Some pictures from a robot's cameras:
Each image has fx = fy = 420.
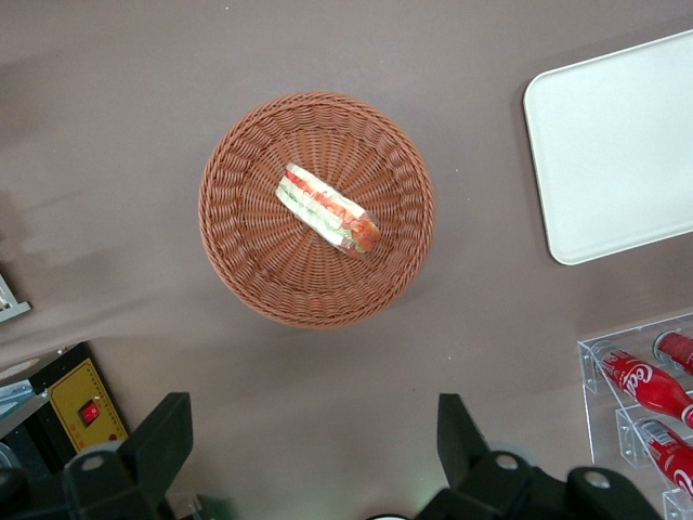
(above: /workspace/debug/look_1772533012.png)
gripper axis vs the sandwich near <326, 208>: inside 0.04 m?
no
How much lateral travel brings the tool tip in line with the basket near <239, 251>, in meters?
0.132 left
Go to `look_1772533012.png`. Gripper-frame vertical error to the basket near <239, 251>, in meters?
0.004 up
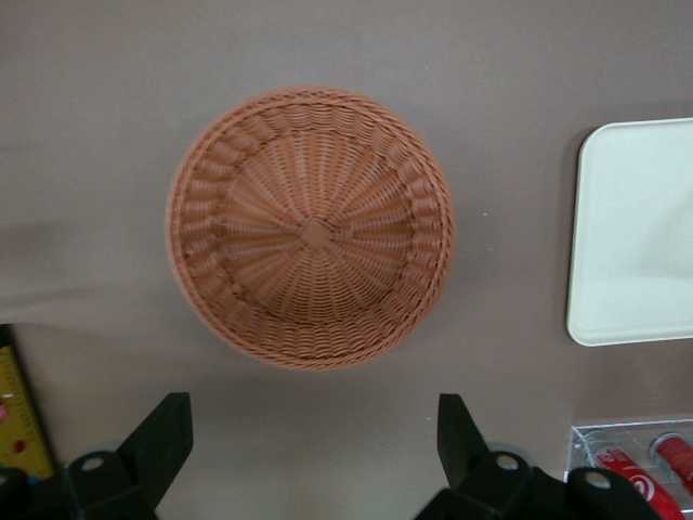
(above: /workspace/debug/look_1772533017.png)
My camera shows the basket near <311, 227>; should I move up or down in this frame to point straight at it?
up
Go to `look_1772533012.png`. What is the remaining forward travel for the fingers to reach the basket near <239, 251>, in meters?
0.405
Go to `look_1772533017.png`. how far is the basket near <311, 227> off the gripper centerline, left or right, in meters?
0.029 left
